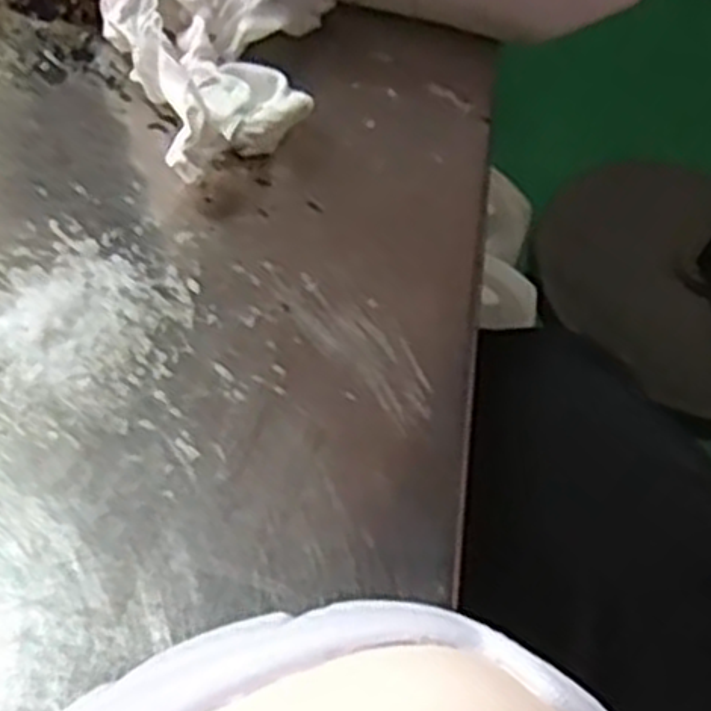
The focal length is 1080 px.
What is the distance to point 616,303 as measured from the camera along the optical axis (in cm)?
131.2

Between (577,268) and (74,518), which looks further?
(577,268)

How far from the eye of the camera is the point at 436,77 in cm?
40.2

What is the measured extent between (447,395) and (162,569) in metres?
0.099

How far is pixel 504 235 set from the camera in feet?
3.478

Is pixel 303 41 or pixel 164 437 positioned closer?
pixel 164 437

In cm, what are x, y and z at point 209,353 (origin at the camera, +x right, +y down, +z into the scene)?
(-4.3, -0.1, 31.3)

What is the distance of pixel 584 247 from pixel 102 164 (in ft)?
3.419

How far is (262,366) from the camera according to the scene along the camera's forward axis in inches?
12.35

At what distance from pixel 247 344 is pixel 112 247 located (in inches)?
2.09

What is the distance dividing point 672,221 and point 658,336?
6.20 inches

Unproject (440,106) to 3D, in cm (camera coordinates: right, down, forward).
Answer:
(3.0, -9.0, 39.2)

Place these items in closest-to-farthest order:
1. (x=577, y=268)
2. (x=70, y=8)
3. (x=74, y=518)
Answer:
(x=74, y=518) < (x=70, y=8) < (x=577, y=268)

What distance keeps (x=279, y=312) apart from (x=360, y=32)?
0.470 feet

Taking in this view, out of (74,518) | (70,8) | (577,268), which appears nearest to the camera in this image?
(74,518)

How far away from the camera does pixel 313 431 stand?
1.000 ft

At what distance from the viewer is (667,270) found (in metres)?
1.336

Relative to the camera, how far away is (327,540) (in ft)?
0.931

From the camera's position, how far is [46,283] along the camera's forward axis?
12.33 inches

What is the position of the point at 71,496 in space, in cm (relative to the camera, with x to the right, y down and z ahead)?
(-7.4, 3.7, 27.7)

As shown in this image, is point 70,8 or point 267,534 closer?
point 267,534

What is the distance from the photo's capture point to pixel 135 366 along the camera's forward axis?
0.305m
